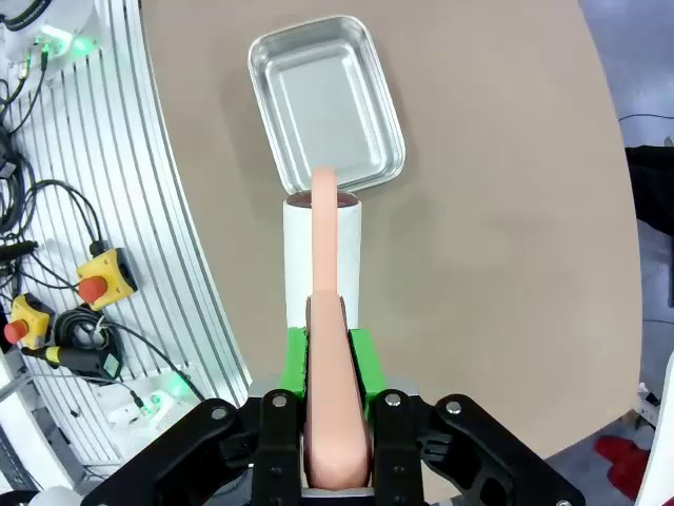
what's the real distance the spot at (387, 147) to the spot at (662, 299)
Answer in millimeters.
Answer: approximately 1968 millimeters
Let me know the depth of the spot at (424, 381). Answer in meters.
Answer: approximately 0.473 meters
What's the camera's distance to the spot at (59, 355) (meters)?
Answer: approximately 0.551 meters
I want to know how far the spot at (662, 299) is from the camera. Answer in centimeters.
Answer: approximately 144.5 centimeters
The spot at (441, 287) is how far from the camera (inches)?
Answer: approximately 17.8 inches
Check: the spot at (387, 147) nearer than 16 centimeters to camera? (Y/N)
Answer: N
